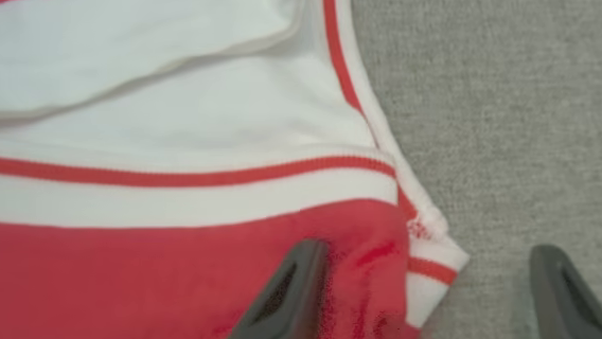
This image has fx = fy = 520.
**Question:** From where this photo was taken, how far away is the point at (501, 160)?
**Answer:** Around 118 mm.

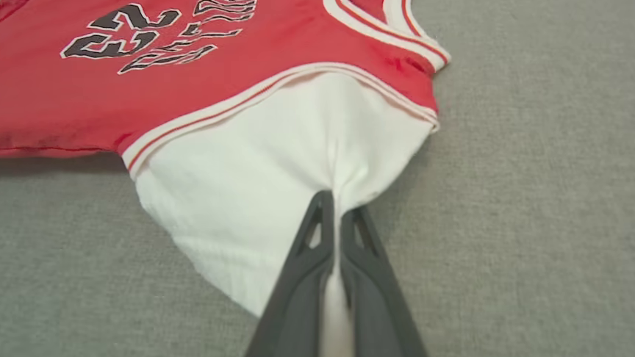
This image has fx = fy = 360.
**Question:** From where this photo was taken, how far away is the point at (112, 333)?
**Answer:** Around 160 mm.

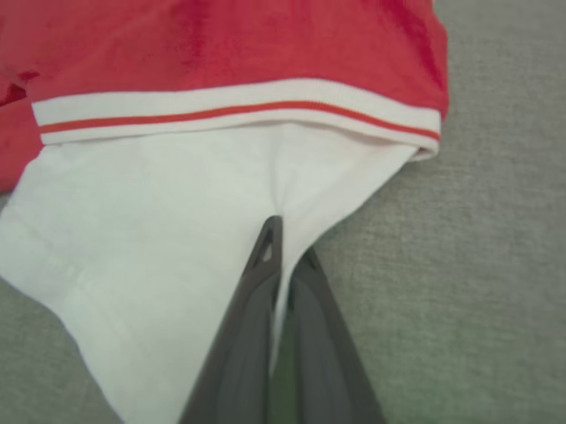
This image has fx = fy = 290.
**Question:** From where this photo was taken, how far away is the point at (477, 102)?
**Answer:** Around 116 mm.

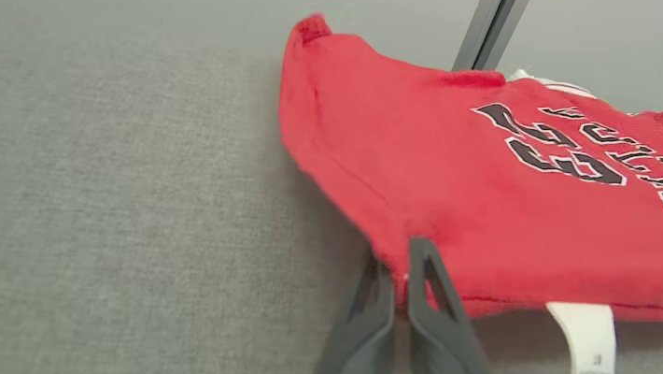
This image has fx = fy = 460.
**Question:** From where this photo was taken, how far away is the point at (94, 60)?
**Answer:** Around 270 mm.

